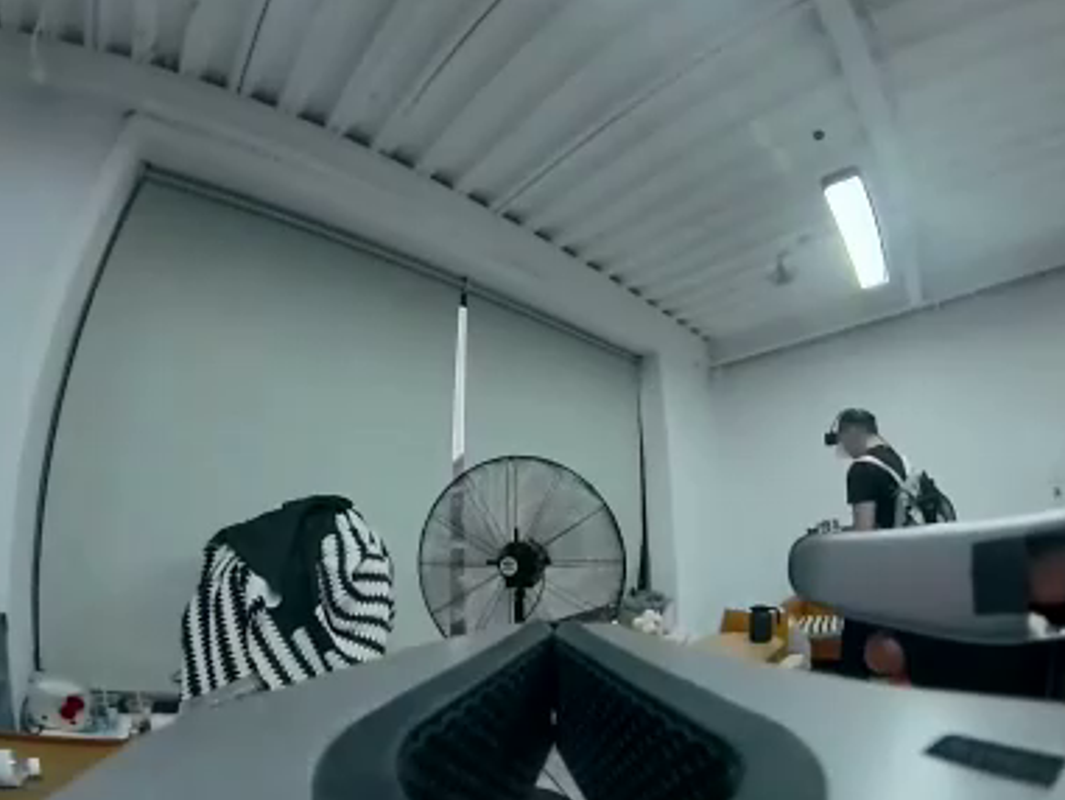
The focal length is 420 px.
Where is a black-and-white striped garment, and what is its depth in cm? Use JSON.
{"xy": [236, 639], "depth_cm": 82.8}
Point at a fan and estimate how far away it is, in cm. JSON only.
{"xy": [515, 544], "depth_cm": 144.3}
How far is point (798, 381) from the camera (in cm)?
317.3
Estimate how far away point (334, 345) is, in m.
1.778
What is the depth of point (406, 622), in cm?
174.1
